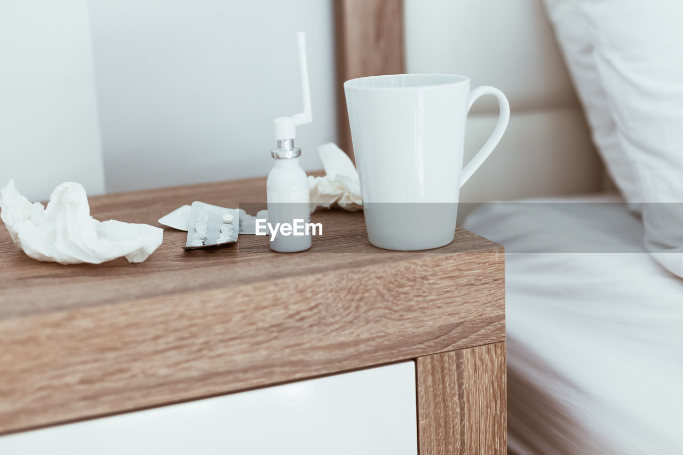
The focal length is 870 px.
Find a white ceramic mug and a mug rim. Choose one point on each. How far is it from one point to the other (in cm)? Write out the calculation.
White ceramic mug: at (414, 153), depth ≈ 51.3 cm
Mug rim: at (417, 75), depth ≈ 55.8 cm
Offset in the image plane ≈ 5.5 cm
Depth offset = 55.8 − 51.3 = 4.5 cm
Distance = √(offset in the image plane² + depth offset²) = √(5.5² + 4.5²) = 7.1 cm
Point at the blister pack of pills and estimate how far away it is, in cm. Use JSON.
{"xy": [211, 225], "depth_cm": 58.3}
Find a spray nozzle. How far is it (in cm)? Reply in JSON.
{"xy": [307, 114], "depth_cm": 55.3}
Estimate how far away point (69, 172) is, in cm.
72.9
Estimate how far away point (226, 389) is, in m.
0.496
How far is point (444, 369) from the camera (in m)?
0.533
